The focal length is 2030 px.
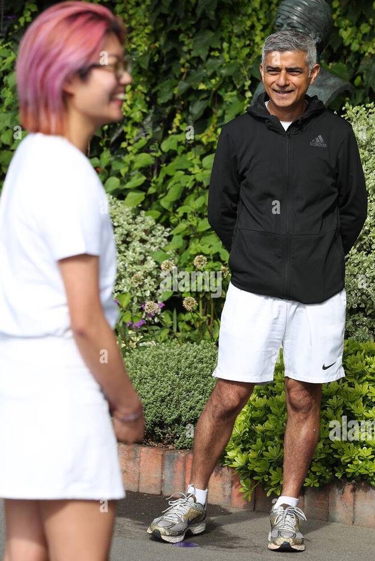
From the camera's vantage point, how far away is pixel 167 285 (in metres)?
14.8

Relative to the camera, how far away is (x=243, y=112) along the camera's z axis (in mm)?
15324

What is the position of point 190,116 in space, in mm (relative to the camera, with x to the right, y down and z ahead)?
(23, -1285, 15937)

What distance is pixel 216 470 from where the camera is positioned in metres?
10.3

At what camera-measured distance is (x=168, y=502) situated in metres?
9.50

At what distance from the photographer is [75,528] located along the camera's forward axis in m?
4.49

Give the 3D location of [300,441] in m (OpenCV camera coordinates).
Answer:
(0.50, 0.71, 8.94)

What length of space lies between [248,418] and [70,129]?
5.70 meters

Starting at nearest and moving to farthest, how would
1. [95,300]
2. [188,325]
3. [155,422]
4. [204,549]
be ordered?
[95,300] < [204,549] < [155,422] < [188,325]

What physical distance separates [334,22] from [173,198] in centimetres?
197

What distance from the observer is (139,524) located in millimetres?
9472

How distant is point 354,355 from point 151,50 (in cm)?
625

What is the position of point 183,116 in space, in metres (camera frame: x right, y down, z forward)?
(-0.03, -1.30, 16.12)

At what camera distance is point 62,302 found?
4.46 meters

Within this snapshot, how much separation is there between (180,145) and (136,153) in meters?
0.59

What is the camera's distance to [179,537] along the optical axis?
29.2 feet

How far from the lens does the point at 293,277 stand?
8704 millimetres

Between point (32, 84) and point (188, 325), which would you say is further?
point (188, 325)

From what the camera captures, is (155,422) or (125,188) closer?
(155,422)

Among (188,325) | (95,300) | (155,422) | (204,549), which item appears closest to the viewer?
(95,300)

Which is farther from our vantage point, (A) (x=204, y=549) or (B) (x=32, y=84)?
(A) (x=204, y=549)

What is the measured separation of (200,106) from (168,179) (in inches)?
38.3

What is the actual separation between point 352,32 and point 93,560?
1017 centimetres
